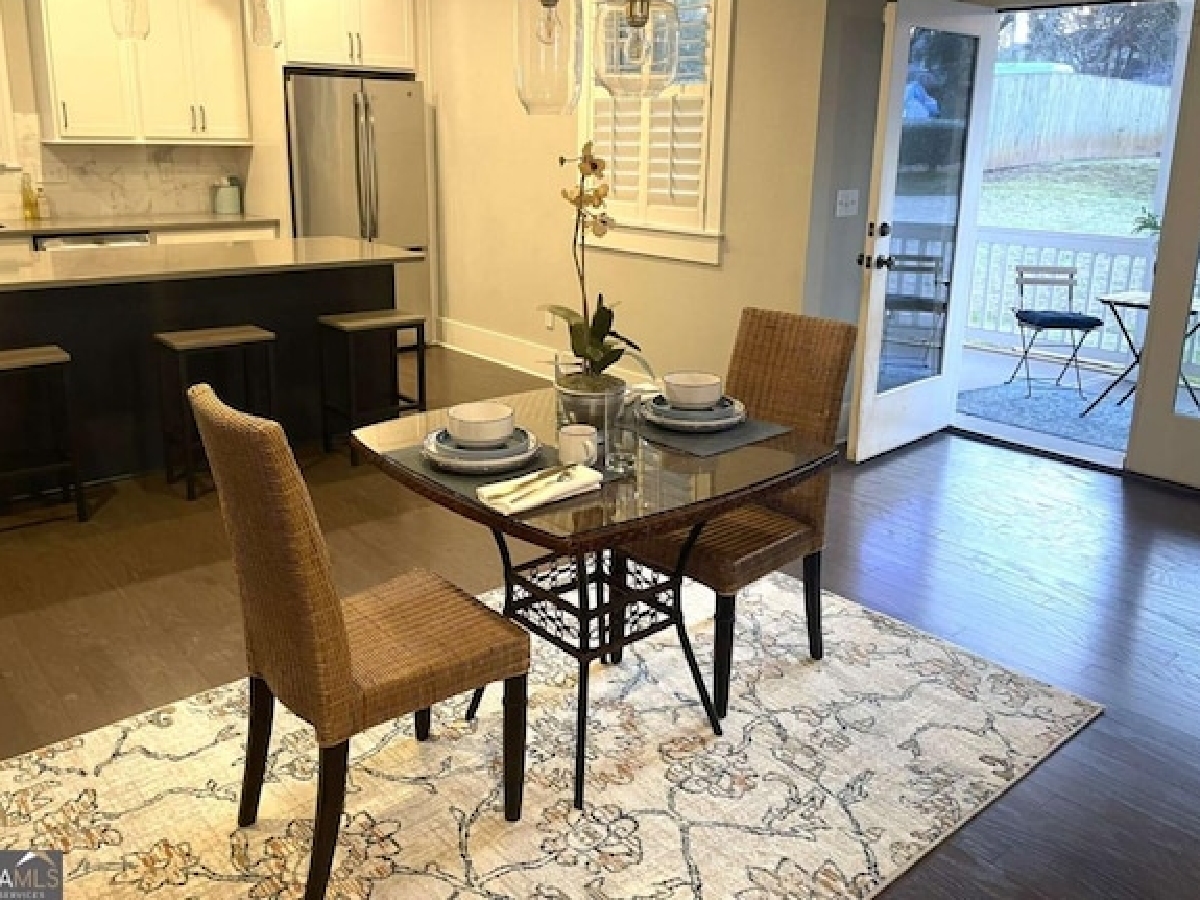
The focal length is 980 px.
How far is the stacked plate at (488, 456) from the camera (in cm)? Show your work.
Endpoints: (420, 451), (540, 449)
True size: about 26.5 cm
Size in the image = sqrt((540 - 420)^2 + (451 - 449)^2) = 120 px
Distance from the camera = focal length * true size / size in the image = 980 * 26.5 / 120 = 216.4 cm
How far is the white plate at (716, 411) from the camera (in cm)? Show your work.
Endpoints: (653, 406), (745, 408)
True size: about 23.4 cm
Size in the image = sqrt((745 - 653)^2 + (408 - 406)^2) = 92 px
Distance from the camera = focal length * true size / size in the image = 980 * 23.4 / 92 = 249.3 cm
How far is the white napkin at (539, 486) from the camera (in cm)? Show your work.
Endpoints: (483, 504), (600, 472)
True size: about 24.9 cm
Size in the image = sqrt((600 - 483)^2 + (504 - 472)^2) = 121 px
Distance from the camera = focal length * true size / size in the image = 980 * 24.9 / 121 = 201.7 cm
